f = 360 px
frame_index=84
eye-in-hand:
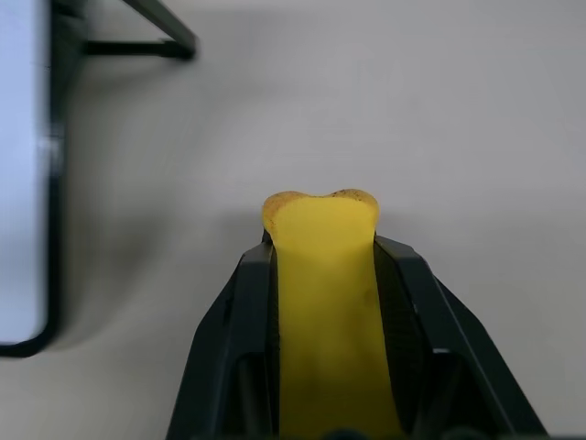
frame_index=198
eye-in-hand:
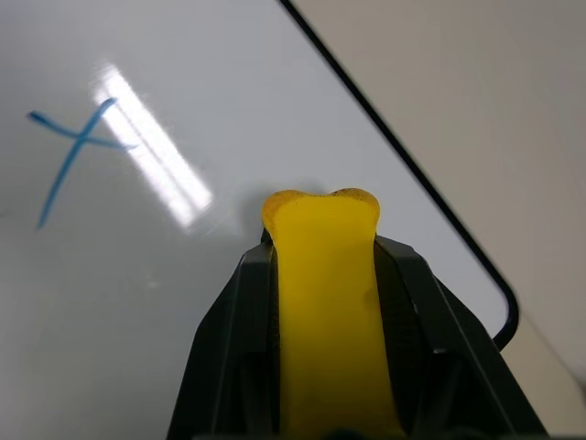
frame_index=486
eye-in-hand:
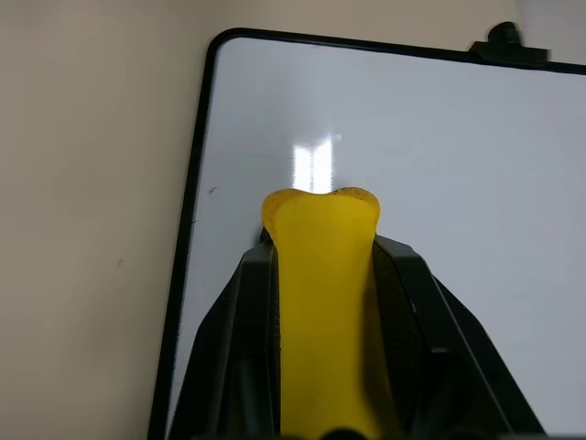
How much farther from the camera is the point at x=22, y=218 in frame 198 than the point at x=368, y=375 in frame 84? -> 1.2 inches
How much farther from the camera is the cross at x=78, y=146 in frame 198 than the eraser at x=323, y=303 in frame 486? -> 1.2 inches
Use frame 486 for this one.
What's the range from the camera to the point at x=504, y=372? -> ~2.4 inches
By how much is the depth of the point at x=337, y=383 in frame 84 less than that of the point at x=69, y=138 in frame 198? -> 1.5 inches
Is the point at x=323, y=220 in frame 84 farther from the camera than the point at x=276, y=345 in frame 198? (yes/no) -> yes
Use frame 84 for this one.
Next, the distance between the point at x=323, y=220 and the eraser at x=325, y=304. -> ~0.9 inches
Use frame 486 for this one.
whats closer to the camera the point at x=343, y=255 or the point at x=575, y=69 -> the point at x=343, y=255
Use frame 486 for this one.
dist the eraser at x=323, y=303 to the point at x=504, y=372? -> ~1.6 inches
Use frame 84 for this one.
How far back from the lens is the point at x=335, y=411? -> ~3.0 inches
